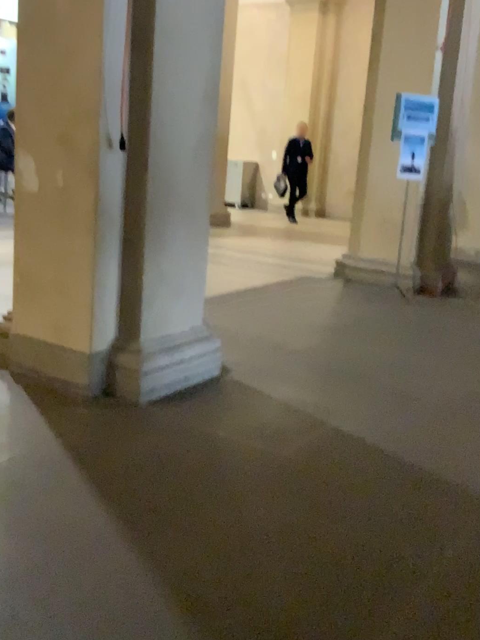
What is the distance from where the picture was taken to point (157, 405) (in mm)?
3638

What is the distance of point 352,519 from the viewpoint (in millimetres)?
2643

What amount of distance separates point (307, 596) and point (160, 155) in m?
2.21

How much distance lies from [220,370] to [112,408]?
0.84 m

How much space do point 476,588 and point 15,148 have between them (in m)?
2.85

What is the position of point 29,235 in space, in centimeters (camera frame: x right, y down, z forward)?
(-107, -43, 371)

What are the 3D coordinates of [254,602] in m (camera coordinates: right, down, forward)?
(0.04, 0.79, 2.13)

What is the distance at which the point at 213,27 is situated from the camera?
141 inches

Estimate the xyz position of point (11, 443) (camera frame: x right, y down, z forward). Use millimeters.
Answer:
(-935, 505, 3048)

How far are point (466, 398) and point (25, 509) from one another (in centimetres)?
253

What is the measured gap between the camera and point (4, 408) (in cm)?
343

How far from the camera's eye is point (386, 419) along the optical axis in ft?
12.0

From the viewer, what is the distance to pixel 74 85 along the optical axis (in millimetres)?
3408

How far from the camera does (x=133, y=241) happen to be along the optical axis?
141 inches

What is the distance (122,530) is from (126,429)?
87cm

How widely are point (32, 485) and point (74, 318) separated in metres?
1.08

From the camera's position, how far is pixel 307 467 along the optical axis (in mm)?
3027

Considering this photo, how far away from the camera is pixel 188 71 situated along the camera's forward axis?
11.7ft
